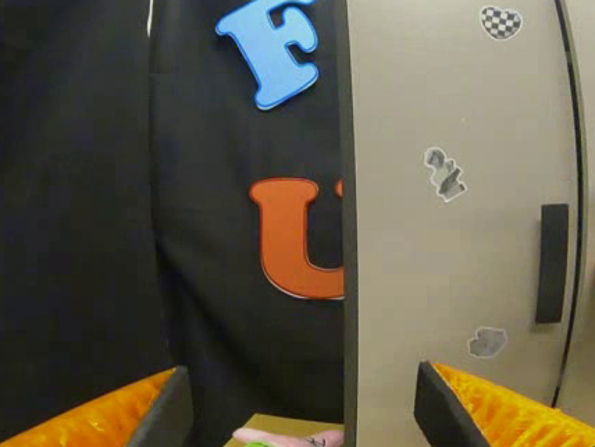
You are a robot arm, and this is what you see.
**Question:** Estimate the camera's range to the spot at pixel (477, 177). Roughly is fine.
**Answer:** 44 cm

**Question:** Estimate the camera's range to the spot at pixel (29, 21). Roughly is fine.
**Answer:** 68 cm

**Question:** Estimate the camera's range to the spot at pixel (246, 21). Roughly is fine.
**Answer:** 99 cm

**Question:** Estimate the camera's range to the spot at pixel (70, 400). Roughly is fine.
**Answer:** 77 cm

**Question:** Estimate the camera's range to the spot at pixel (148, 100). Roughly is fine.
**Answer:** 103 cm

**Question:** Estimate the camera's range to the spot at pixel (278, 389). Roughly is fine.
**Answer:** 109 cm

